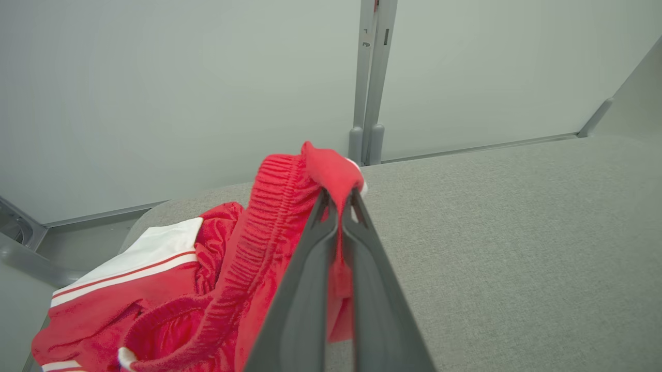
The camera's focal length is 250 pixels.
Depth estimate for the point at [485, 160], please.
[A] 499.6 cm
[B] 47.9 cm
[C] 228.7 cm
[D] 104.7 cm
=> B
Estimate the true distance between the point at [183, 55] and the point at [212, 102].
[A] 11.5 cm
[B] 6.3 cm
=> A
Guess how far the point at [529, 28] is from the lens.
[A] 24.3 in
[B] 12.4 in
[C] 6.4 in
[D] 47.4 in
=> A
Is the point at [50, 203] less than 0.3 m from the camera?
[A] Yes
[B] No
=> B
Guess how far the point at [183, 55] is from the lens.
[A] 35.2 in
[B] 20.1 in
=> B
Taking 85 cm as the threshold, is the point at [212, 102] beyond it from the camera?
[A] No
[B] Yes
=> A
